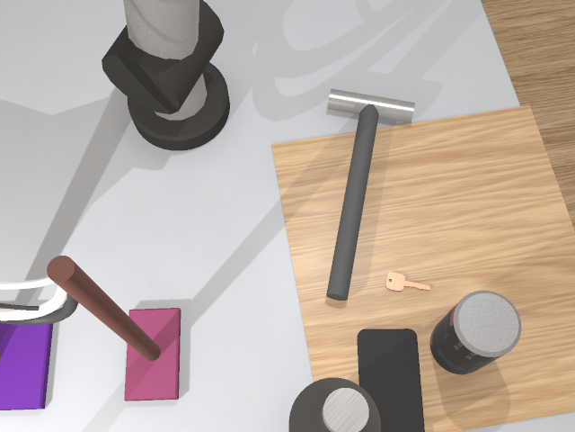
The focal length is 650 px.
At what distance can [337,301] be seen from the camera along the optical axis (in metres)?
0.762

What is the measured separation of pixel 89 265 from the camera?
2.567 feet

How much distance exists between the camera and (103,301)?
1.659 feet

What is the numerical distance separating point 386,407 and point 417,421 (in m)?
0.036

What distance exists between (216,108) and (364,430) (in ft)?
1.545

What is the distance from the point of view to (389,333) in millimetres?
740

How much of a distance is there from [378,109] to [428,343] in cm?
30.1

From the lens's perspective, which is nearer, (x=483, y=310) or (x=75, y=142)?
(x=483, y=310)

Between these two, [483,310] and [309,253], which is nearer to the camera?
[483,310]

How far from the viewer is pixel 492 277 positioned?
77.3 cm

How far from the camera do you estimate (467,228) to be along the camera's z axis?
0.796 m

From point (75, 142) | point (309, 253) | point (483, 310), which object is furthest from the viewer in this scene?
point (75, 142)

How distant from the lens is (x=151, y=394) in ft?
2.331

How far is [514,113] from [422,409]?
40.6 centimetres

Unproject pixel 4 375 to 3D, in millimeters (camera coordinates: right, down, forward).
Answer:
(-316, 178, 718)

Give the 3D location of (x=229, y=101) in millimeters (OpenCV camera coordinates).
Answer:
(-77, -152, 855)

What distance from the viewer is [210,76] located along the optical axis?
842 mm
